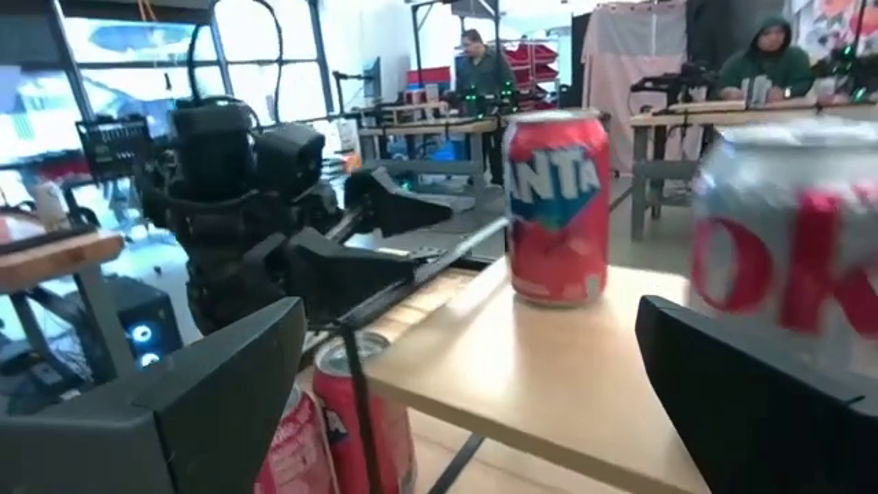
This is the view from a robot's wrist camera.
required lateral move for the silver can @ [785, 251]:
right
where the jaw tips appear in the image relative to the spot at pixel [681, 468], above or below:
above
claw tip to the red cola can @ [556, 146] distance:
18 centimeters
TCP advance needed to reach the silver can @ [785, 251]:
2 centimeters
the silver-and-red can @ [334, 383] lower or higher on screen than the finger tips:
lower
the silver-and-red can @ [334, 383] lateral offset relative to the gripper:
left: 8 centimeters
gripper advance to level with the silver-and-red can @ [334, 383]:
15 centimeters
